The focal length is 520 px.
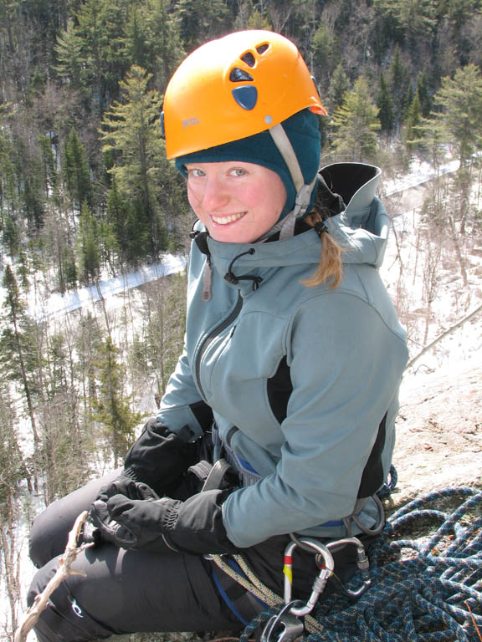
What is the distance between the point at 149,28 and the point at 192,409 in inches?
1826

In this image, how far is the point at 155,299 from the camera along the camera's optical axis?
2794 cm

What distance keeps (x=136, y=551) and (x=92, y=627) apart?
0.33m

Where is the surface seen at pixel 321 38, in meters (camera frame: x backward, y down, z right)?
(-47.75, -25.90, 7.38)

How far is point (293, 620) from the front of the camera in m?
1.76

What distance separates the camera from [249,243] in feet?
5.77

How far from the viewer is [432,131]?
115ft

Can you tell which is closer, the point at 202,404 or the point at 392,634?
the point at 392,634

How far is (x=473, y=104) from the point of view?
31516mm

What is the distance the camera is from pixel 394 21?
2160 inches

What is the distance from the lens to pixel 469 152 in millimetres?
31984

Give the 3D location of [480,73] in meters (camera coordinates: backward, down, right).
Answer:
(-45.66, -21.62, 20.96)

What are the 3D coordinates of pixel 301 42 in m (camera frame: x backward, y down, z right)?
(-53.97, -28.84, 6.27)

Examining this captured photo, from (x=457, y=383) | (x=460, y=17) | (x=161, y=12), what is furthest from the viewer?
(x=460, y=17)

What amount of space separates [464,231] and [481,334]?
2235cm

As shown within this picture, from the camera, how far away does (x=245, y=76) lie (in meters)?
1.74

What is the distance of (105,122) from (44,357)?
1862cm

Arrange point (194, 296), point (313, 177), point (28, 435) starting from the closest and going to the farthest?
1. point (313, 177)
2. point (194, 296)
3. point (28, 435)

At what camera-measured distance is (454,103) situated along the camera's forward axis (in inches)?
1262

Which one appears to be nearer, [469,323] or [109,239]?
[469,323]

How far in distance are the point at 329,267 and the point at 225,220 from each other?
41 cm

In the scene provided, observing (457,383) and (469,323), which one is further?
(469,323)

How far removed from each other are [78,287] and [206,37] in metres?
31.0
